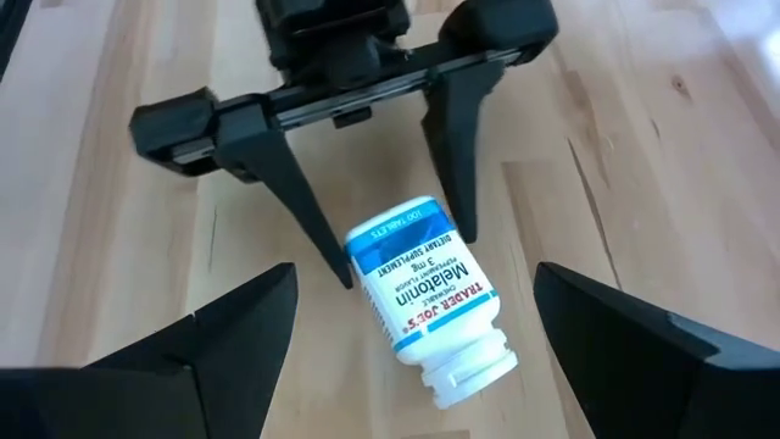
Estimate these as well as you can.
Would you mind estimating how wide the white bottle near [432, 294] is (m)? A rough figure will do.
About 0.05 meters across.
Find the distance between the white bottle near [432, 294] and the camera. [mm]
Around 165 millimeters.
